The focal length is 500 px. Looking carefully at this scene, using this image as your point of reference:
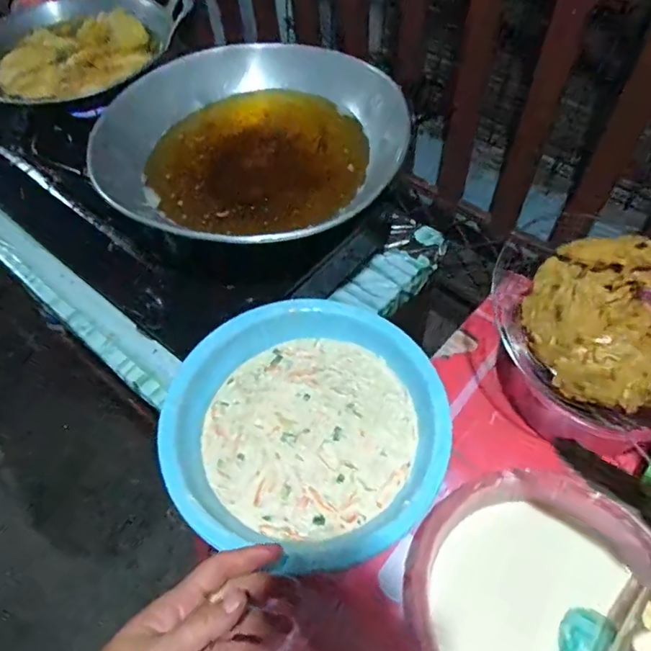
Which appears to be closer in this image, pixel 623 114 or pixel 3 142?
pixel 3 142

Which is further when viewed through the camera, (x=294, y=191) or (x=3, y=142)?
(x=3, y=142)

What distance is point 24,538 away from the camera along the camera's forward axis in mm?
1168

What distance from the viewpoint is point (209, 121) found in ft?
2.245

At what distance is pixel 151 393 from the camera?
655 mm

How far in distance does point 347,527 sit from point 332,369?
17.3 centimetres

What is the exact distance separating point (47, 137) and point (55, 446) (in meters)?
0.751

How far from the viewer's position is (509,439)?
23.89 inches

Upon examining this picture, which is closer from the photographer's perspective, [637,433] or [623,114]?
[637,433]

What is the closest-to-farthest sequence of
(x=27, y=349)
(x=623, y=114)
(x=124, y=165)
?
(x=124, y=165)
(x=623, y=114)
(x=27, y=349)

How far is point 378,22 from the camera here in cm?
126.3

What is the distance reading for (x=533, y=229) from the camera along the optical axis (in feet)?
4.074

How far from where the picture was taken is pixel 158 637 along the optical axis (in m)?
0.277

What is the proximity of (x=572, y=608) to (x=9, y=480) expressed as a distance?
47.09 inches

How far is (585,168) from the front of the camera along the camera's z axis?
3.733 ft

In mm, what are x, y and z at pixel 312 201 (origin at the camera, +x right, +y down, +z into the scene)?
(-16, -152, 614)

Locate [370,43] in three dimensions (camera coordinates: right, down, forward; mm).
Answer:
(117, -732, 1294)

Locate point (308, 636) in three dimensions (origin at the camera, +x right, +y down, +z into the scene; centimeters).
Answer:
(-1.7, 30.7, 49.1)

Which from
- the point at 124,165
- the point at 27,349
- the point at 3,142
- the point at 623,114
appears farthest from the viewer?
the point at 27,349

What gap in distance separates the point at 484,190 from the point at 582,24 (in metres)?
0.402

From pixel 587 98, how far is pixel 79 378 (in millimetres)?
1333

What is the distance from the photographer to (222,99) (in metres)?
0.694

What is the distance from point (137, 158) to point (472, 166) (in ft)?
3.004
